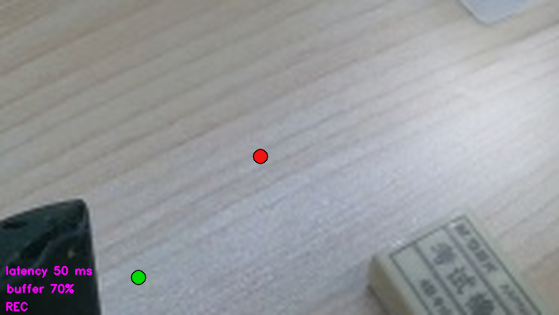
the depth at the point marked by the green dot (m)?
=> 0.130 m.
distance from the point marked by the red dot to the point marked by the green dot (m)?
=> 0.038 m.
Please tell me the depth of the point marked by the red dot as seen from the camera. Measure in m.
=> 0.146 m.
